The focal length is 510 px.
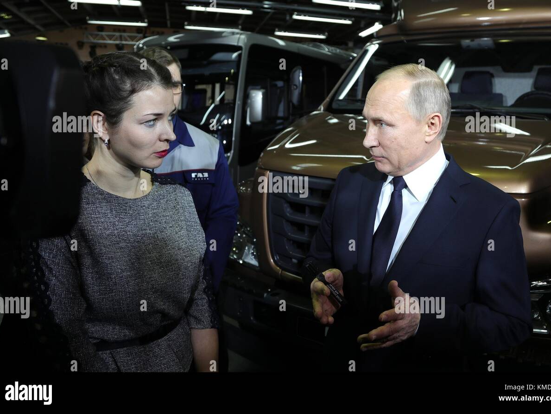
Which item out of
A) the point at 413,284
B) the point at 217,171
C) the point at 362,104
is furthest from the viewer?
the point at 362,104

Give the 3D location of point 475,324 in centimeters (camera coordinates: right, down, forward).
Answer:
(66, 39, 167)

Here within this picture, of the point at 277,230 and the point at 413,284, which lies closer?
the point at 413,284

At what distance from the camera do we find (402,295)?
157 cm

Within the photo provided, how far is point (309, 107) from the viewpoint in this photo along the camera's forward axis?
880 centimetres

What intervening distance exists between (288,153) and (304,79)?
602 centimetres

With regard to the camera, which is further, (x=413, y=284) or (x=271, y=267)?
(x=271, y=267)

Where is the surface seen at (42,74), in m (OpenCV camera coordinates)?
(-0.31, -0.18, 0.69)

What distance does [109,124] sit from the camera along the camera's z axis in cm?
166

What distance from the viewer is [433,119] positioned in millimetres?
1825

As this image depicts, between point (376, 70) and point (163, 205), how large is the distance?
2.38 m

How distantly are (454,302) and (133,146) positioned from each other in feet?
3.98

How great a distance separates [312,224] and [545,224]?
3.85ft

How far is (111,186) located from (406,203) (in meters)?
1.06

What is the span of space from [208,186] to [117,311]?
4.00 feet

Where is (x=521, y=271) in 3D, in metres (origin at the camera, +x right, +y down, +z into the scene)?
(0.82, 0.21, 1.70)

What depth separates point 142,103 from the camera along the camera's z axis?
1651 millimetres

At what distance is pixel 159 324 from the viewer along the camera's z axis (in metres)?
1.73

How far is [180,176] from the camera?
265 cm

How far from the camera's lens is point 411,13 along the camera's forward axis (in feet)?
11.3

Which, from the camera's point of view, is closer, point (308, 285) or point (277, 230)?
point (308, 285)

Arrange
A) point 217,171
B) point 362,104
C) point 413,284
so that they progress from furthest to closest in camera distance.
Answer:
1. point 362,104
2. point 217,171
3. point 413,284

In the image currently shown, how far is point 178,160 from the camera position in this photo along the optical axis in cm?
264
